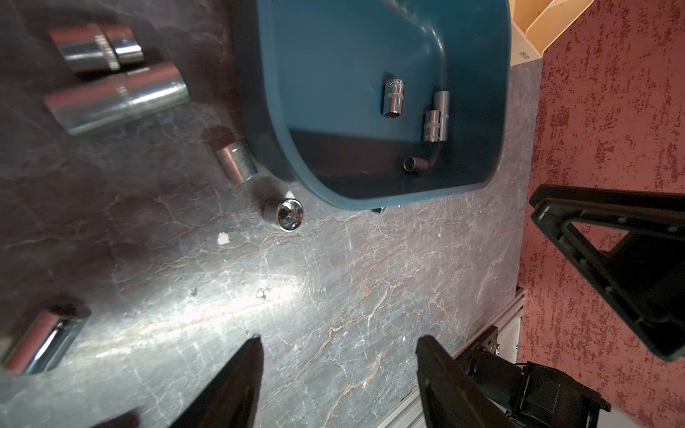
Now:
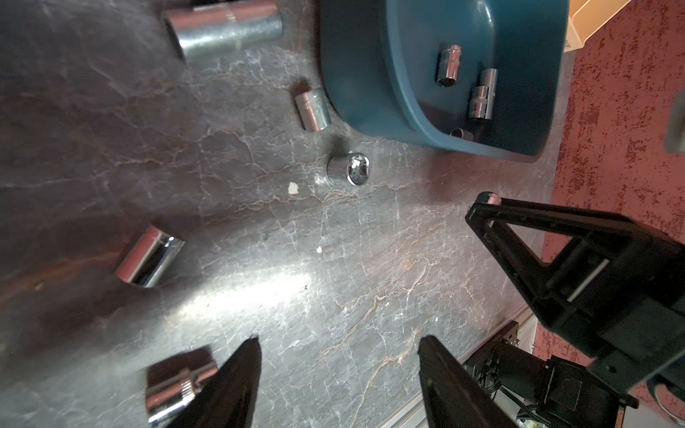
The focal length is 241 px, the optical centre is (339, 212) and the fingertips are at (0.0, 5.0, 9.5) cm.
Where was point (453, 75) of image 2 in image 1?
[397, 109]
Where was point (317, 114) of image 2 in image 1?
[240, 166]
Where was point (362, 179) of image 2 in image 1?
[296, 224]
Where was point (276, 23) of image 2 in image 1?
[177, 86]
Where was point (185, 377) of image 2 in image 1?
out of view
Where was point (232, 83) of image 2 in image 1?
[141, 147]
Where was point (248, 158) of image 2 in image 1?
[166, 218]
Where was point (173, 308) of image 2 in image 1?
[88, 380]
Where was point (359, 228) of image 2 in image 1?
[306, 264]
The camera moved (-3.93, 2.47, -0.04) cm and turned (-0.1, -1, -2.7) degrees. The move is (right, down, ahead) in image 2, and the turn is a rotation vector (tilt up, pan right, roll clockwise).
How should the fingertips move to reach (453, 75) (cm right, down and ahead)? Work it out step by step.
Match in image 1: (397, 109)
Lens distortion: small
Without the rotation = (397, 109) rotated by (0.1, 1, 2.7) degrees = (406, 111)
Parallax in x = 406 − 453 = -47 px
Pixels from centre = 406 − 339 = 67 px
Depth = (focal length × move right − pixels from centre × move ahead) / parallax = (241 × (-3.93) − 67 × (-0.04)) / (-47) = (-947.13 − (-2.68)) / (-47) = -944.45 / (-47) = 20.1 cm
Right of the camera ≈ 9.5 cm
Down from the camera ≈ -10.7 cm
From the fingertips = (right, down, depth) − fingertips = (9.5, -10.7, 20.1) − (0.0, 5.0, 9.5) = (9.5, -15.7, 10.6) cm
If I closed now, would that point be between the fingertips? no
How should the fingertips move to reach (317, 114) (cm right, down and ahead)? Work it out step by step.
Match in image 1: (240, 166)
Lens distortion: small
Without the rotation = (240, 166) rotated by (0.1, 1, 2.7) degrees = (247, 161)
Parallax in x = 247 − 317 = -70 px
Pixels from centre = 247 − 339 = -92 px
Depth = (focal length × move right − pixels from centre × move ahead) / parallax = (241 × (-3.93) − (-92) × (-0.04)) / (-70) = (-947.13 − 3.68) / (-70) = -950.81 / (-70) = 13.6 cm
Right of the camera ≈ -1.2 cm
Down from the camera ≈ -5.2 cm
From the fingertips = (right, down, depth) − fingertips = (-1.2, -5.2, 13.6) − (0.0, 5.0, 9.5) = (-1.2, -10.2, 4.1) cm
If I closed now, would that point be between the fingertips? no
